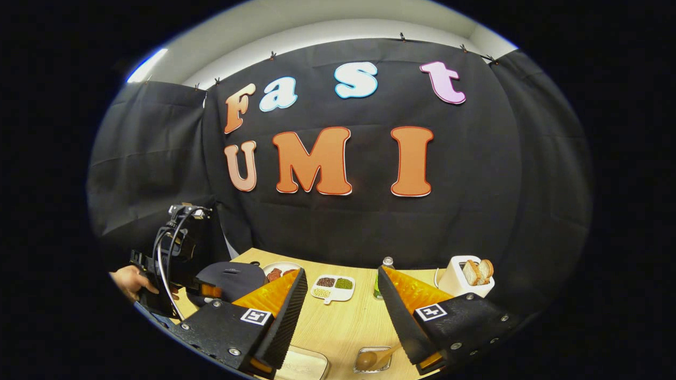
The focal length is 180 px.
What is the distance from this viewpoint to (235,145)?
81.3 centimetres

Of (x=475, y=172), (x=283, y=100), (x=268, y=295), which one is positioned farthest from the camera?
(x=283, y=100)

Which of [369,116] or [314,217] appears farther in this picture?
[314,217]

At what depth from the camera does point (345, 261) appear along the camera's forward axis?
2.493 feet

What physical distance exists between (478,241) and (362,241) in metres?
0.569

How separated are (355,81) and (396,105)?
22.2 cm

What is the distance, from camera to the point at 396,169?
63.3 centimetres

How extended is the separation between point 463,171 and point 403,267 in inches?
21.93

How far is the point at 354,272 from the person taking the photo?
66.7 centimetres

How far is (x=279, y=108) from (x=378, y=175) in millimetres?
594

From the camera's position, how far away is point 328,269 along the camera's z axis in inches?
27.37

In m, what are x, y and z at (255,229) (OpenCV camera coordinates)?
(-0.481, 0.259, 0.889)

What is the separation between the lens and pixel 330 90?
635 millimetres

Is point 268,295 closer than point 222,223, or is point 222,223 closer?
point 268,295

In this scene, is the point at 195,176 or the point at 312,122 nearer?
the point at 312,122

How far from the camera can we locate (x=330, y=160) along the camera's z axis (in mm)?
690

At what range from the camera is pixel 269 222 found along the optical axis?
0.844 m

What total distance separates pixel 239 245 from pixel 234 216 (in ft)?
0.841

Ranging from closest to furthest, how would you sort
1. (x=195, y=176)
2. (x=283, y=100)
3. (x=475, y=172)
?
(x=475, y=172) → (x=283, y=100) → (x=195, y=176)

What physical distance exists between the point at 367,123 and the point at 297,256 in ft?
2.678

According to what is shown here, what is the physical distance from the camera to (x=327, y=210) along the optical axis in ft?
2.416

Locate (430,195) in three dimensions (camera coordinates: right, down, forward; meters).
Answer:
(0.369, 0.021, 0.610)

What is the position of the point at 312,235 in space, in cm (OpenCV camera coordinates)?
(-12.2, 24.5, 78.2)
